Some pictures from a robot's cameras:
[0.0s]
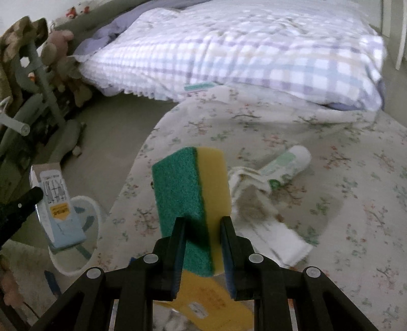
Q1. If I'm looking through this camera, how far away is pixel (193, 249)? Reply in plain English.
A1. It's 109mm away.

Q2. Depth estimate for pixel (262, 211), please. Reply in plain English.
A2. Depth: 148mm.

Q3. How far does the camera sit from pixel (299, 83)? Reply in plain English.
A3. 187mm, roughly.

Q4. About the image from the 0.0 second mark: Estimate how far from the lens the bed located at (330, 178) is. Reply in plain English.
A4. 182mm from the camera.

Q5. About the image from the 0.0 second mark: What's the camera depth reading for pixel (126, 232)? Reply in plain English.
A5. Its depth is about 227mm.

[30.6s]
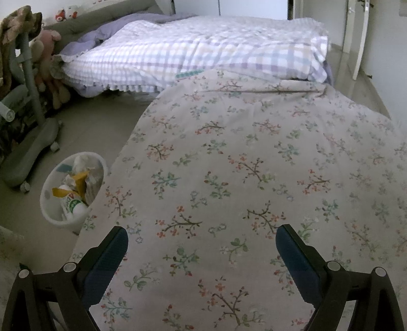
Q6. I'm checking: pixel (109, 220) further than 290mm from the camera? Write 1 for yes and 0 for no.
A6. 0

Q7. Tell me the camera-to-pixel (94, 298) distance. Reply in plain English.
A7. Estimated at 52mm.

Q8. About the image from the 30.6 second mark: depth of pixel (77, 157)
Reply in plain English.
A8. The depth is 334mm.

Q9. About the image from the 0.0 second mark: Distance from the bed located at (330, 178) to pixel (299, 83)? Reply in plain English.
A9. Close to 134mm.

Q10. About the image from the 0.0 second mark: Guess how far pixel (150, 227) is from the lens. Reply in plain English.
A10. Somewhere near 222mm.

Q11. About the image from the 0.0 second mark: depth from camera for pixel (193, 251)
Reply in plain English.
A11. Estimated at 110mm.

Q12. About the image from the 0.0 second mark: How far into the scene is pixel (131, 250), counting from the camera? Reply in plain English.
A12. Somewhere near 207mm.

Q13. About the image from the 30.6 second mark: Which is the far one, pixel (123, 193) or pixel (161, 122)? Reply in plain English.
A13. It's pixel (161, 122).

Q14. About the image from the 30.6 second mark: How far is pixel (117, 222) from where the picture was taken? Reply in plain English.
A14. Roughly 193mm from the viewpoint.

